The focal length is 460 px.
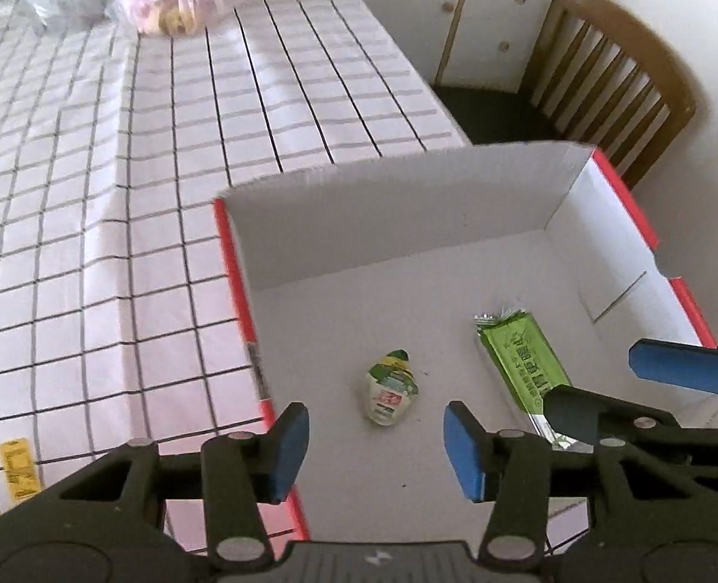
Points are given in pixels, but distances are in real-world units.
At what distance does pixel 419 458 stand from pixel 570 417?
0.160m

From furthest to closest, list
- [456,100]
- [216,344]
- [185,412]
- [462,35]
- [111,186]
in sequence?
[456,100] > [462,35] > [111,186] > [216,344] > [185,412]

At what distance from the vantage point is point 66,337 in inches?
11.72

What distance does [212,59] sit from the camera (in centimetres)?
48.1

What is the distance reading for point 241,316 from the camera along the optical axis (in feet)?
0.694

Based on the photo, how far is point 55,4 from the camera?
0.465 m

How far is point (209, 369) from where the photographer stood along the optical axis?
30.2 cm

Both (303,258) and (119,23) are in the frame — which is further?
(119,23)

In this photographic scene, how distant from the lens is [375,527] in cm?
26.2

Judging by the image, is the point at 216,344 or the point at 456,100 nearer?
the point at 216,344

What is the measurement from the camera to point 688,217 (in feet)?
2.530

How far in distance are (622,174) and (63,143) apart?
96.1 cm

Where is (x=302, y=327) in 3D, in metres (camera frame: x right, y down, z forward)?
(-0.040, 0.025, 0.324)

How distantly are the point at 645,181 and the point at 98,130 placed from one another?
1.011 metres

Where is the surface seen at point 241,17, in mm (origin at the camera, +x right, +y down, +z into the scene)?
(-163, -373, 534)

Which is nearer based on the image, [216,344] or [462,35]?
[216,344]

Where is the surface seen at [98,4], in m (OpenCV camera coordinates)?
(-0.382, -0.418, 0.492)

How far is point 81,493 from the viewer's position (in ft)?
0.232

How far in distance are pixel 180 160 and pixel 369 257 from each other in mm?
204

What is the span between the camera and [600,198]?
31.2cm

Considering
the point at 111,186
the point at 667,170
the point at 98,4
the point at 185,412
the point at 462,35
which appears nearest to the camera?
the point at 185,412

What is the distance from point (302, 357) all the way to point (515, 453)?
0.236m

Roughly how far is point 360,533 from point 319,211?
0.203 m
